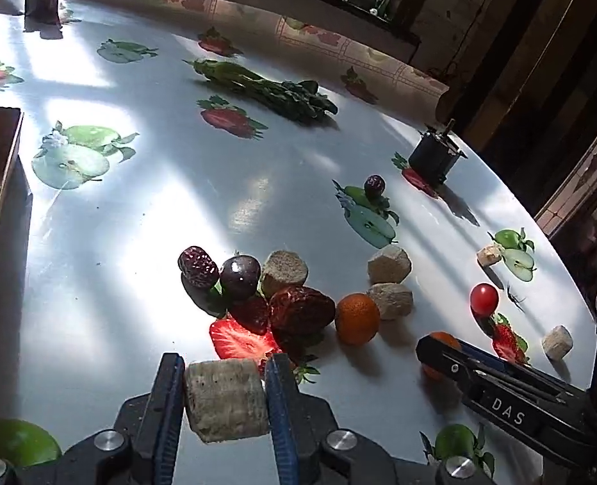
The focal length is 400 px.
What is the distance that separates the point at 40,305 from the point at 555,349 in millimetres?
472

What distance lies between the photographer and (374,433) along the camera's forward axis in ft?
0.695

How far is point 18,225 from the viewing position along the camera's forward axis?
196 millimetres

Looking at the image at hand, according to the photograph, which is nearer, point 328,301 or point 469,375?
point 469,375

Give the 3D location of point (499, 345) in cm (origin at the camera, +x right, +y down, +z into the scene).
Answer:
(19.7, 9.4, 33.5)

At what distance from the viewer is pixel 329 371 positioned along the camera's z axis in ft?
0.751

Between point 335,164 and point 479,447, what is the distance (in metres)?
0.311

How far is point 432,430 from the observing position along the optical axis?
23.2cm

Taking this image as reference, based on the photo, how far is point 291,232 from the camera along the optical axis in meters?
0.305

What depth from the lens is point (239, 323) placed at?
0.225 meters

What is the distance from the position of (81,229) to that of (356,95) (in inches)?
22.54

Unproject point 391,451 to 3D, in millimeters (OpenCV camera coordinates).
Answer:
(60, 122, 207)

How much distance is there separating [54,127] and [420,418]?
356mm

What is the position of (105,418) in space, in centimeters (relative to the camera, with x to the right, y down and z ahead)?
(-8.5, 8.1, 15.0)

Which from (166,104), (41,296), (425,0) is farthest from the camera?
(425,0)

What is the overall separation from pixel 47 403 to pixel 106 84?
13.13 inches

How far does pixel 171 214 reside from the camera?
0.858ft

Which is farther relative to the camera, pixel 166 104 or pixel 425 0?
pixel 425 0

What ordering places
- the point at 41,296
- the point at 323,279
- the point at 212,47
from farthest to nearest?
the point at 212,47
the point at 323,279
the point at 41,296

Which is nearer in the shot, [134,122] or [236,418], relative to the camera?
[236,418]

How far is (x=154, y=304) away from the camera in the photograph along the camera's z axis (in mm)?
206

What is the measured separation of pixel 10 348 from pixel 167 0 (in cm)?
61.5

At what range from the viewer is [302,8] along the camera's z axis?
1167mm
